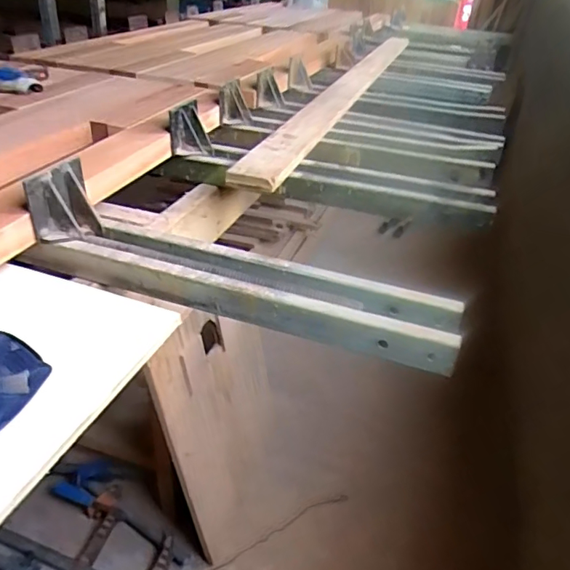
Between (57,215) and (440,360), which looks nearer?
(440,360)

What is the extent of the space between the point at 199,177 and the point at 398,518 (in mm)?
966

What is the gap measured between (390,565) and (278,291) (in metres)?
0.876

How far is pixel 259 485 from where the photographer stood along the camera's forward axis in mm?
1334

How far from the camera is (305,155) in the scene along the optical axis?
3.460ft

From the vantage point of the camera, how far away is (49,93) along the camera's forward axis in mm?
1326

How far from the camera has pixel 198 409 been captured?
1.099 meters

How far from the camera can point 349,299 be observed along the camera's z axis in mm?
667

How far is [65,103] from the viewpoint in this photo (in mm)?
1252

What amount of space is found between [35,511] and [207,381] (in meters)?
0.561

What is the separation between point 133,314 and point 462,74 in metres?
1.638

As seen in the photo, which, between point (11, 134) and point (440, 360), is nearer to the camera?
point (440, 360)

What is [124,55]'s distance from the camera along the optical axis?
5.502 feet

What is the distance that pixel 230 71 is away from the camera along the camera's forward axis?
5.301ft

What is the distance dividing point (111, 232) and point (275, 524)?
84.6cm

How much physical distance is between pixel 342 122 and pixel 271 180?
0.401 metres

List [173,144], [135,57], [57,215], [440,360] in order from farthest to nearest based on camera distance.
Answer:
[135,57], [173,144], [57,215], [440,360]

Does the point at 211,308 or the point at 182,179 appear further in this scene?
the point at 182,179

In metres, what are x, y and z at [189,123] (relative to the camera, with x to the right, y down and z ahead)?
(-0.197, -0.333, 1.068)

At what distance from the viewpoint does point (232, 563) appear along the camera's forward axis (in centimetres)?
117.1

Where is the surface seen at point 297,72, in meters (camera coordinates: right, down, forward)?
(0.038, -0.641, 1.562)

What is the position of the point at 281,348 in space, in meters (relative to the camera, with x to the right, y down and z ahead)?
(-0.011, 0.209, 1.700)

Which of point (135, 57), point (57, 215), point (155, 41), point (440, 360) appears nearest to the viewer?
point (440, 360)
